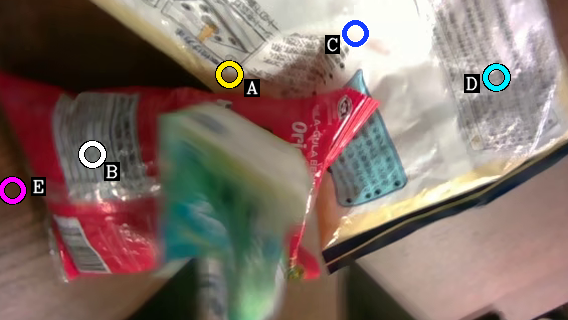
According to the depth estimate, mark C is 0.11 m from the camera.
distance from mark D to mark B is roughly 0.16 m
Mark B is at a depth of 0.12 m.
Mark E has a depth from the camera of 0.16 m.
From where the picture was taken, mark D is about 0.13 m away.
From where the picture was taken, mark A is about 0.12 m away.
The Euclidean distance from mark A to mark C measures 0.05 m.
